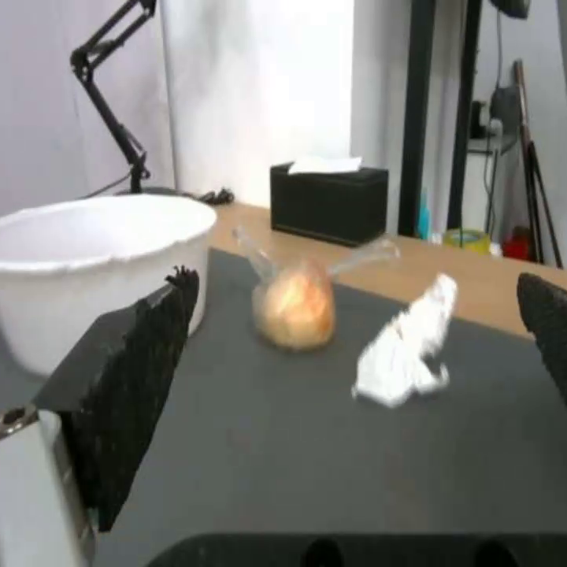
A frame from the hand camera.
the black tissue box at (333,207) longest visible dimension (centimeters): 23
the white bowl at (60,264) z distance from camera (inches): 12
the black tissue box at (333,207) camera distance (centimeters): 72
